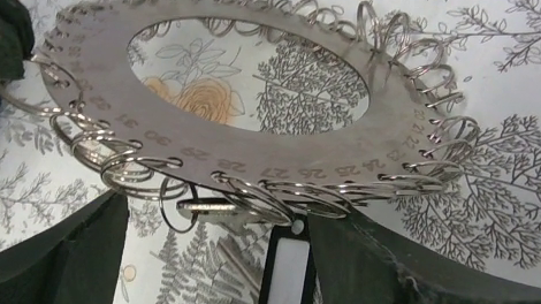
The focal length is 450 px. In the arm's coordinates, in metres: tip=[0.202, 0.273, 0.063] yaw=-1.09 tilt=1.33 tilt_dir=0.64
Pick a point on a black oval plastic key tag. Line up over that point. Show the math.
Black oval plastic key tag: at (289, 276)
Spot straight below the gripper: (218, 200)
Gap right in the image ≈ 0.000 m
Gap up in the image ≈ -0.019 m
Image right, in the arm's axes = (cos(yaw), sin(yaw)) = (cos(-1.09), sin(-1.09)) = (0.462, -0.887)
Image up, in the arm's axes = (-sin(yaw), cos(yaw)) = (0.887, 0.462)
Move = gap right · image right + gap up · image up = 0.000 · (0.462, -0.887) + (-0.019) · (0.887, 0.462) = (-0.017, -0.009) m
Target = tip + move = (0.202, 0.273) + (-0.017, -0.009) = (0.185, 0.264) m
Distance to move = √((-0.017)² + (-0.009)²) = 0.019 m
Lined up before the move (within 0.02 m)? 0.019 < 0.02, so yes
